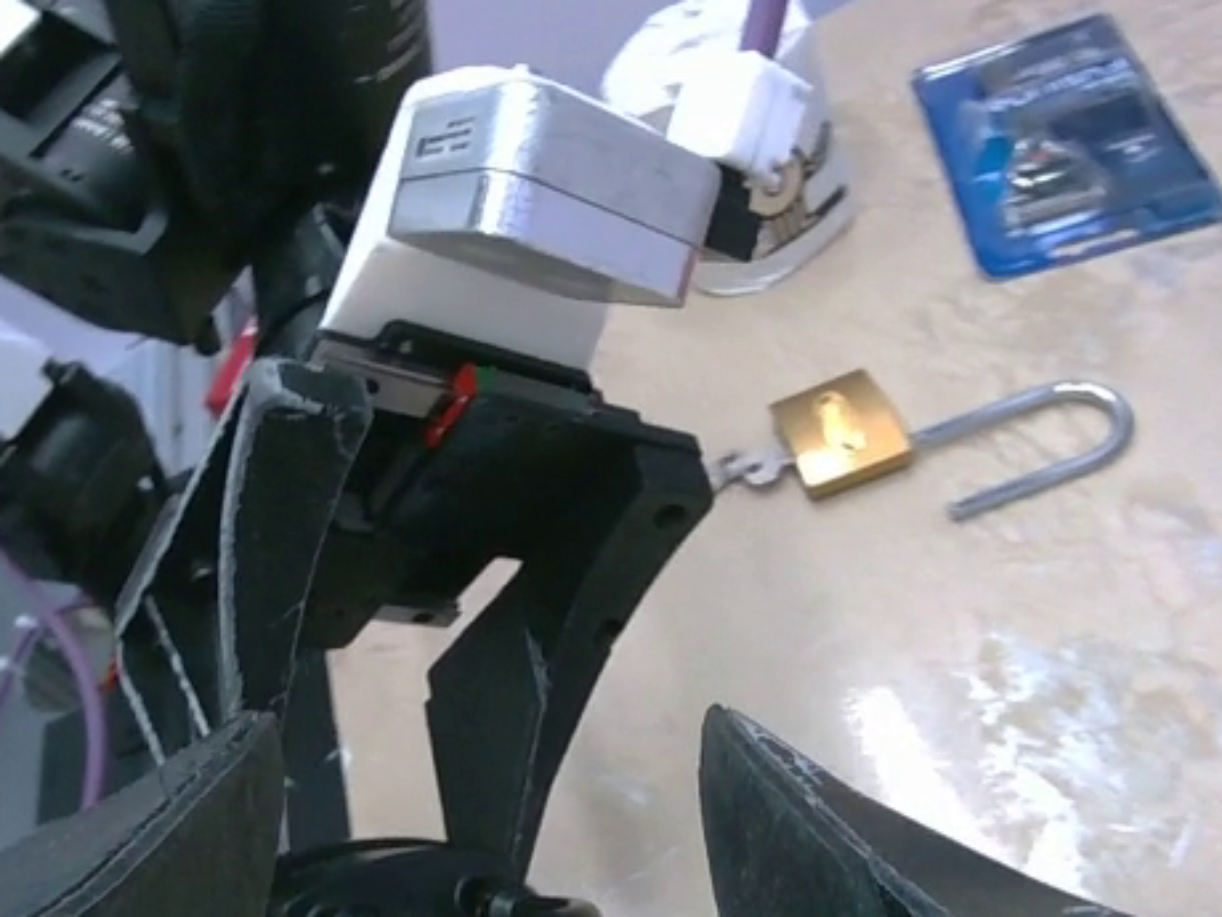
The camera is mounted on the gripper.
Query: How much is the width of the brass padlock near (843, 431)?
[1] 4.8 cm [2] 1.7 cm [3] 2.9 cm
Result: 1
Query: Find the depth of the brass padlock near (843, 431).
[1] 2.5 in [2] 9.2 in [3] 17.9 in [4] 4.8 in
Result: 3
